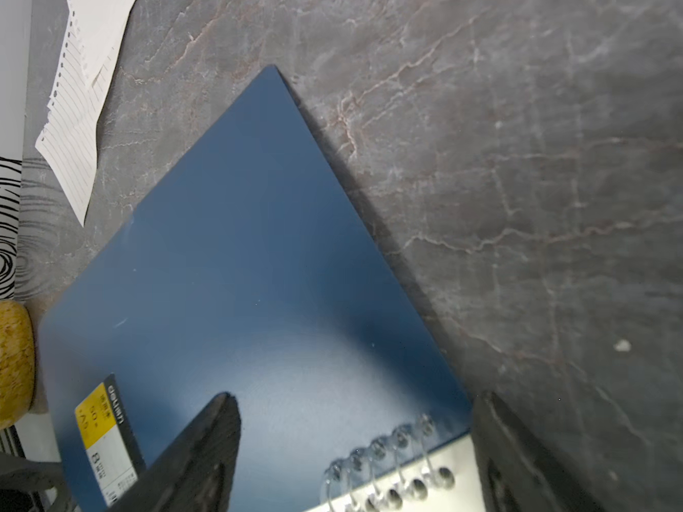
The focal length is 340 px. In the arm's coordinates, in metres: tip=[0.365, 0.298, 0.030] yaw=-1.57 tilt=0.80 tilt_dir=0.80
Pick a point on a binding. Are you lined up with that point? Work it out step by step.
Binding: at (384, 461)
Spot straight below the gripper: (390, 387)
Gap right in the image ≈ -0.001 m
Gap up in the image ≈ -0.022 m
Image right, in the arm's axes = (cos(yaw), sin(yaw)) = (cos(-1.57), sin(-1.57)) = (0.001, -1.000)
Image up, in the arm's axes = (-sin(yaw), cos(yaw)) = (1.000, 0.001)
Move = gap right * image right + gap up * image up = -0.001 * (0.001, -1.000) + (-0.022) * (1.000, 0.001) = (-0.022, 0.001) m
Target = tip + move = (0.365, 0.298) + (-0.022, 0.001) = (0.343, 0.299) m
Length of the move = sqrt((-0.022)^2 + 0.001^2) = 0.022 m
Lined up (within 0.02 m)? 0.022 >= 0.02, so no
